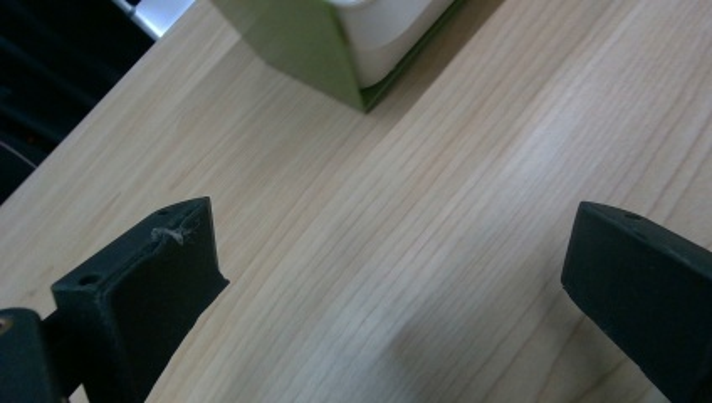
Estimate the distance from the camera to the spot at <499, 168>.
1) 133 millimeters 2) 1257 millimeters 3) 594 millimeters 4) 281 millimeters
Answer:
1)
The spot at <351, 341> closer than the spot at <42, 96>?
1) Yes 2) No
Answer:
1)
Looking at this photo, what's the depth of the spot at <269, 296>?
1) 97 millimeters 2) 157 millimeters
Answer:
2)
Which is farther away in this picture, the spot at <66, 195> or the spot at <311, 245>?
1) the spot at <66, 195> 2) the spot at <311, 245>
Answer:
1)
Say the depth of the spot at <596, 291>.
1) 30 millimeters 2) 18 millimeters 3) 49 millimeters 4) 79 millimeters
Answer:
4)
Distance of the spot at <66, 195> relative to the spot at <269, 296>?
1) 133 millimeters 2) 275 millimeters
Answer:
2)
